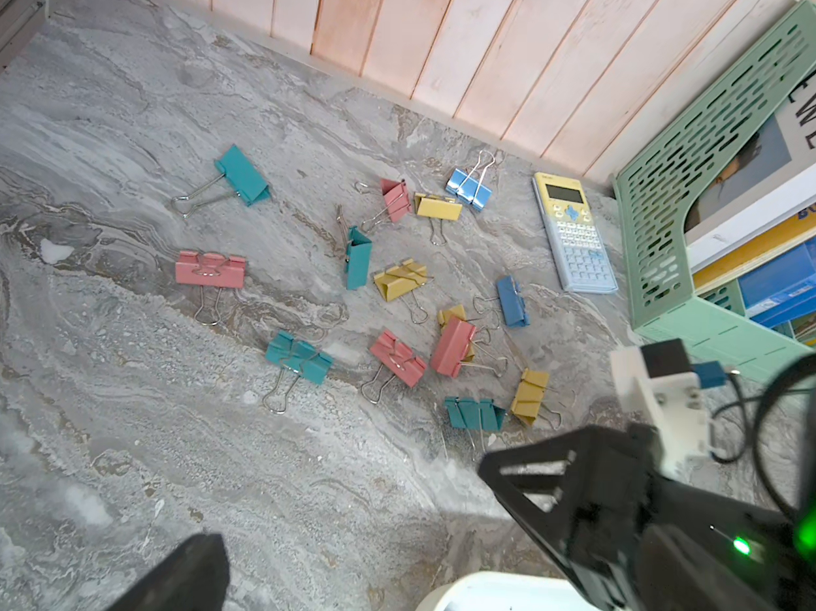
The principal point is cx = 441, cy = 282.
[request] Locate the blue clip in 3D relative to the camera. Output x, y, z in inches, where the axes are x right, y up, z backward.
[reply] 1.7, 4.7, -20.3
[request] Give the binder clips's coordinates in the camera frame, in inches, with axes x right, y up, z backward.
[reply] -1.3, -2.1, -15.9
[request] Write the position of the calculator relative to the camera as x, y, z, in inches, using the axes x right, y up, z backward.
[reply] 7.1, 2.9, -21.7
